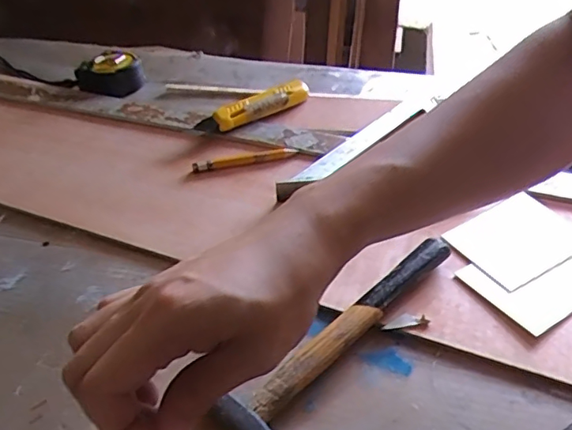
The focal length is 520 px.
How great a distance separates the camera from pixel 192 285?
8.73 inches

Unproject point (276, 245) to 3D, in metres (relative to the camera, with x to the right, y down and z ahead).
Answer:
(-0.005, 0.014, 0.247)

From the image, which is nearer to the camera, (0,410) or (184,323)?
(184,323)

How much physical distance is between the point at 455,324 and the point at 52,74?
0.580m

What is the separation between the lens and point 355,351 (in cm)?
34.4

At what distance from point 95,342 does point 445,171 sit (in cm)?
20.0

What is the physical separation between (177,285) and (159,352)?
2.8cm

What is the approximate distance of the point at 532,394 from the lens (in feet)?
1.043

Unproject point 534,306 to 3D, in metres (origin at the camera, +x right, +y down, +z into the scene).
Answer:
(0.174, 0.064, 0.364)

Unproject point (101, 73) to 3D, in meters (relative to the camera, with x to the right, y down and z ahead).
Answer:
(-0.220, -0.168, 0.618)

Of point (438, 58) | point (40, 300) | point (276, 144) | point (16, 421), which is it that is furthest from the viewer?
point (438, 58)

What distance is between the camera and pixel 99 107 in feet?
1.903

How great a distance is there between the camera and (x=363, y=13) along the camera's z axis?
1483 millimetres

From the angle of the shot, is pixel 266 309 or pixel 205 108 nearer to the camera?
pixel 266 309

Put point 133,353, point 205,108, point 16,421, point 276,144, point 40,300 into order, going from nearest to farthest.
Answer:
point 133,353, point 16,421, point 40,300, point 276,144, point 205,108

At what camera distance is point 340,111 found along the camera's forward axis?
57.9 centimetres

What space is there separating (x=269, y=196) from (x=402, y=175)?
0.200m

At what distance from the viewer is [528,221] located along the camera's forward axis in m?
0.443

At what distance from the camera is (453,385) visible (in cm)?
32.3

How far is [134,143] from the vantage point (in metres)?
0.530

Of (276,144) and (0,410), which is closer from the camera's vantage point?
(0,410)

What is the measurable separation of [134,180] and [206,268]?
284 mm

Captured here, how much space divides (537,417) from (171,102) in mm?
474
